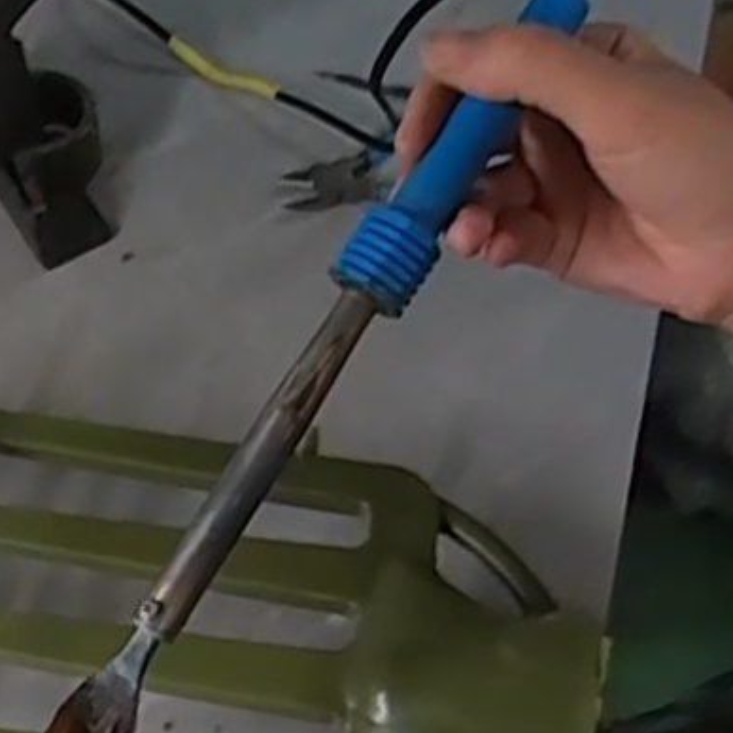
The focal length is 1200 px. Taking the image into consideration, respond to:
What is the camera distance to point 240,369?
551mm

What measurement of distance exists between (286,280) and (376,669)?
0.225 m

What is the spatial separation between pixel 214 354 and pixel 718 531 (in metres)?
0.876

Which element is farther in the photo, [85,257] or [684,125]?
[85,257]

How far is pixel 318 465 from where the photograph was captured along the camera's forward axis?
460 mm

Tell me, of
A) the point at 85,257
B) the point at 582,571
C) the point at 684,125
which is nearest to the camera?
the point at 684,125

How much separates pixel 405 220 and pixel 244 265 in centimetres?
23.2

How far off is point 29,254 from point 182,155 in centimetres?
9.7

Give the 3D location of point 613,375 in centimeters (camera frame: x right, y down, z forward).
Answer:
(10.8, 0.5, 55.3)

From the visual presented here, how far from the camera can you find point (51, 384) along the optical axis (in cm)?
56.1

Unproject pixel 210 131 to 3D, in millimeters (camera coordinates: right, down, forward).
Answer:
(-83, -122, 644)

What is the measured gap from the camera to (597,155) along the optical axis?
1.242 ft

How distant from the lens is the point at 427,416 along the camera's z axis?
53.8 centimetres

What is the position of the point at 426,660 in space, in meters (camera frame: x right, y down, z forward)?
(0.021, 0.102, 0.409)

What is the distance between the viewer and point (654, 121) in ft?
1.215

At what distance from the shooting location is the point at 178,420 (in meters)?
0.555

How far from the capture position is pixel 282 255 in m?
0.588

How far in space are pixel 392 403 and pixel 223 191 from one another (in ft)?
0.521

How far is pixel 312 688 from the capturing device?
0.416m

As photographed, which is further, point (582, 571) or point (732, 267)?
point (582, 571)

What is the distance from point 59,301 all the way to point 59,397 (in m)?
0.050

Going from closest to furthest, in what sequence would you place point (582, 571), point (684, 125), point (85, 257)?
point (684, 125) → point (582, 571) → point (85, 257)
